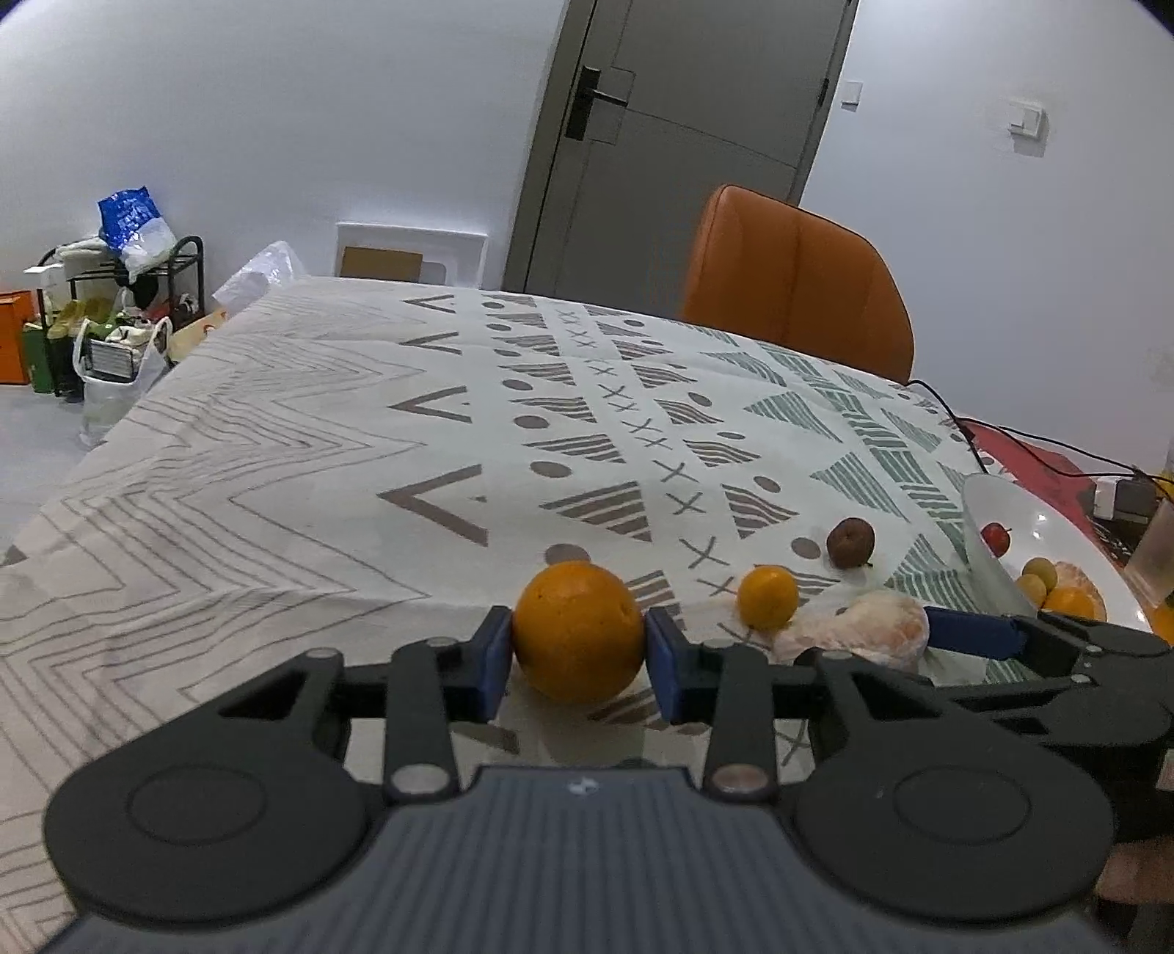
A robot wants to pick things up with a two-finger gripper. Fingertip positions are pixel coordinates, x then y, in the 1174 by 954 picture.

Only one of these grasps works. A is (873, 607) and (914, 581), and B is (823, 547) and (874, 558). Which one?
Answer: B

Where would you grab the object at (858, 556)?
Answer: [[791, 525], [899, 575]]

